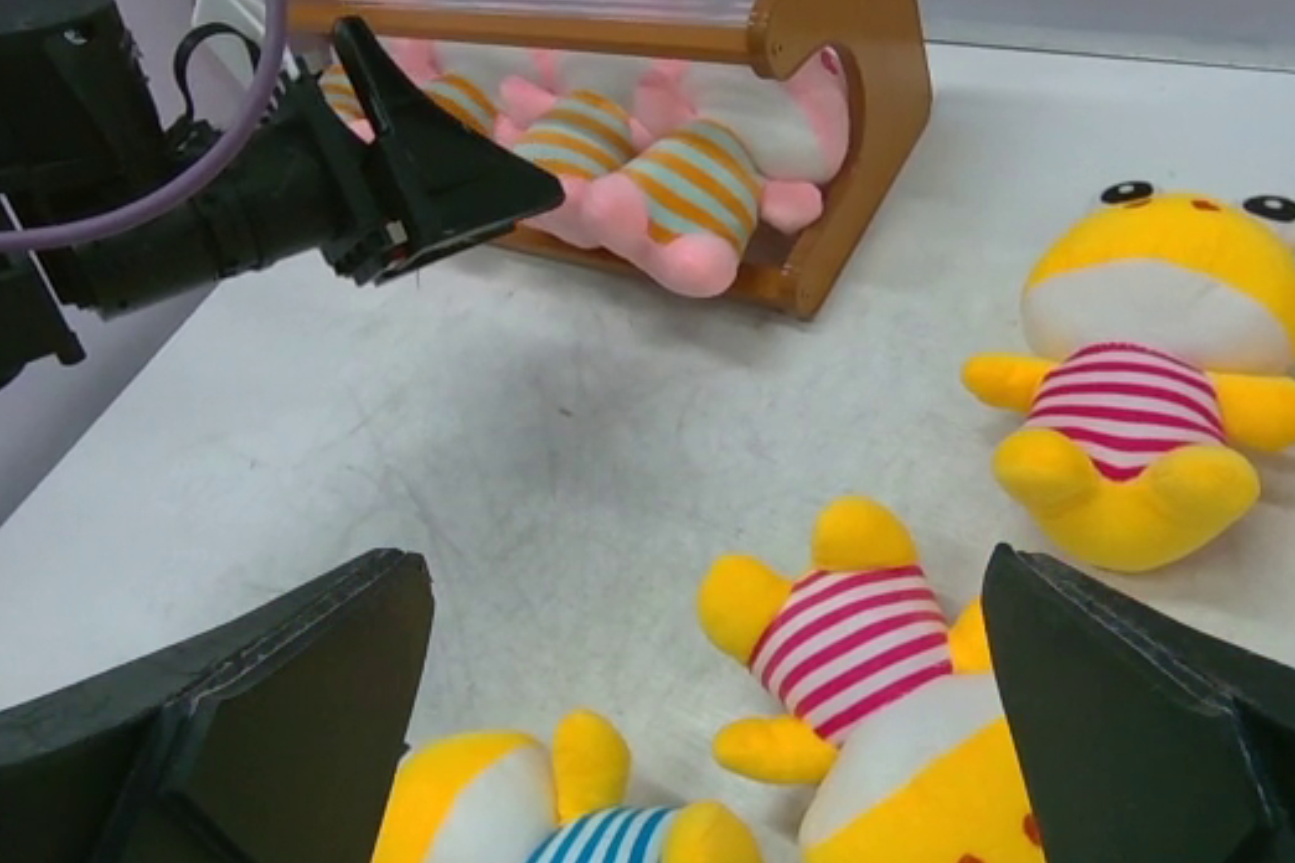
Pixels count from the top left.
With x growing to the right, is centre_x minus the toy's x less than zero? yes
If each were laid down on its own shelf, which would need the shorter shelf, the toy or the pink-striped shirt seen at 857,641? the pink-striped shirt
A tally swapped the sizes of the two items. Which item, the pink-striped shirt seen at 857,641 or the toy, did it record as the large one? the pink-striped shirt
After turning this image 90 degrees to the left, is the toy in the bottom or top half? top
